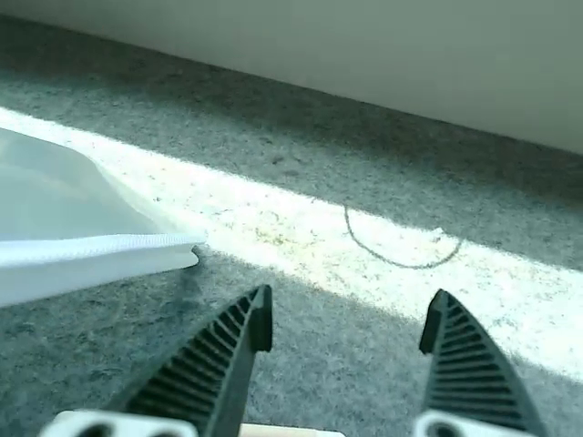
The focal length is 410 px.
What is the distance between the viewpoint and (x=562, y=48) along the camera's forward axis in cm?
35.9

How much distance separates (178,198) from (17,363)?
0.492ft

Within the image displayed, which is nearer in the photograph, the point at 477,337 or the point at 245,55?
the point at 477,337

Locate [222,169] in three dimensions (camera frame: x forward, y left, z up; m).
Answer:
(0.354, 0.069, 0.042)

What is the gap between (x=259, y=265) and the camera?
28.4 cm

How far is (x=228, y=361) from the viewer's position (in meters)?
0.10

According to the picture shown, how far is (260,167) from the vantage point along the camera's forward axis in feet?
1.19

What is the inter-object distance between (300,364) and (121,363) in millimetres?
99

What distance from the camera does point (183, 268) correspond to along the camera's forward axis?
27.5cm

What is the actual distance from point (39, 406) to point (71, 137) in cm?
24.3

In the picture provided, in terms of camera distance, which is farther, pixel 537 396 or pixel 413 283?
pixel 413 283

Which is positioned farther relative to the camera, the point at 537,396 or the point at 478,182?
the point at 478,182

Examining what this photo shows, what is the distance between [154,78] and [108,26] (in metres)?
0.11

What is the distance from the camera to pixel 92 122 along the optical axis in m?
0.39

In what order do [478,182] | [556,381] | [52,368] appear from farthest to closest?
[478,182] > [556,381] > [52,368]

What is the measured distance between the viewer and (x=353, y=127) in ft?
1.38

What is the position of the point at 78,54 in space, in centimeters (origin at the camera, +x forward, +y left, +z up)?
(47.6, 25.9, 19.1)

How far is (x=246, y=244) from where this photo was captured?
0.30 metres

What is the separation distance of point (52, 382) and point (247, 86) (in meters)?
0.34

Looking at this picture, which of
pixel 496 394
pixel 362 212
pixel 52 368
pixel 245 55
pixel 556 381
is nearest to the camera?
pixel 496 394

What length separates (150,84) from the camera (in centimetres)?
44.4

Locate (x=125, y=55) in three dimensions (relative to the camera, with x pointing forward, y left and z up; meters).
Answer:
(0.485, 0.208, 0.193)

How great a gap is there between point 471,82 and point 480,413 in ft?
1.29
